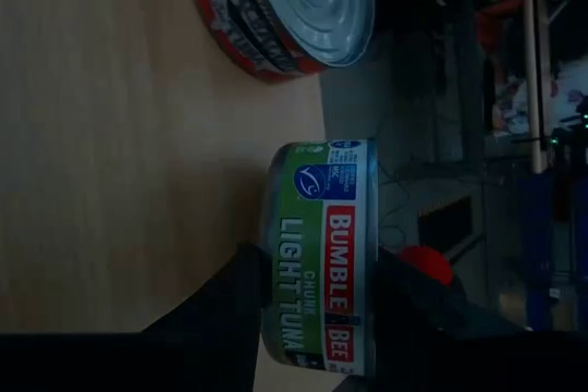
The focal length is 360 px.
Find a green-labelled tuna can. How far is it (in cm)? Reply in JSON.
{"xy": [320, 256], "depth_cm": 9.2}
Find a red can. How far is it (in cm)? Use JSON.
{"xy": [282, 34], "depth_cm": 12.8}
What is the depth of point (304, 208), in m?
0.096
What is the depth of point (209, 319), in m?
0.061
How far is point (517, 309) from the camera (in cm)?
292.8
